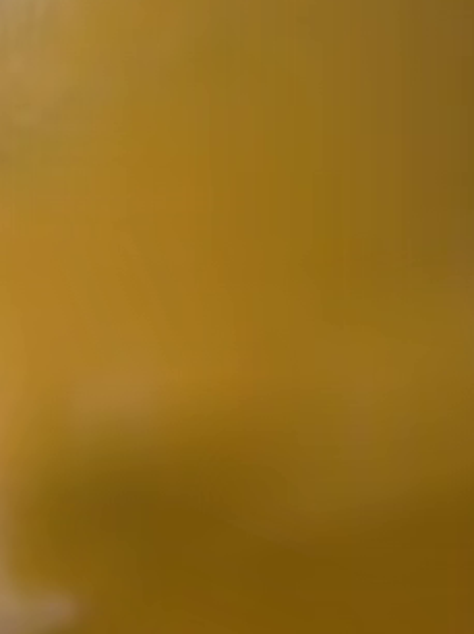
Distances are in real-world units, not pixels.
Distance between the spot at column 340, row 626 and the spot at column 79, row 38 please The vector from the spot at column 340, row 626 to the spot at column 79, row 38 has a length of 8.9 centimeters.
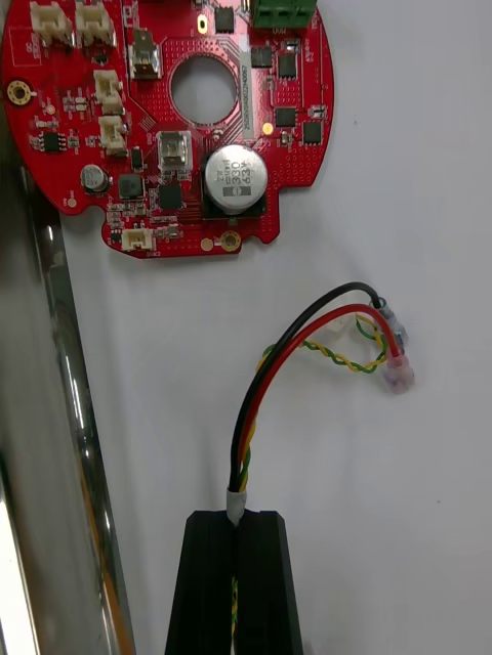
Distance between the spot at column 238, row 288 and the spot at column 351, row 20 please The vector from the spot at column 238, row 288 to the spot at column 351, row 20 has a length of 8.3 centimeters.
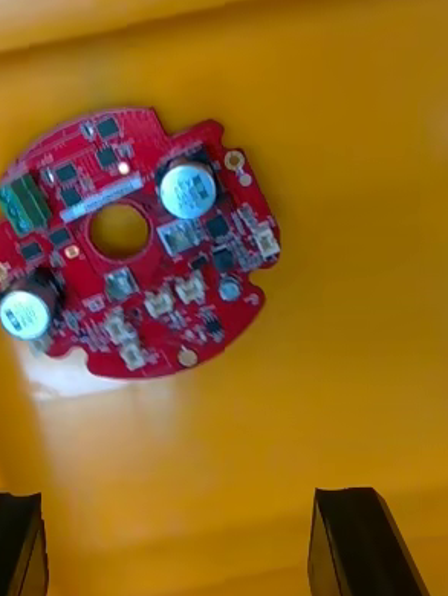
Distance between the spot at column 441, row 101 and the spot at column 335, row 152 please The vector from the spot at column 441, row 101 to the spot at column 335, row 152 has a length of 3.6 centimeters.
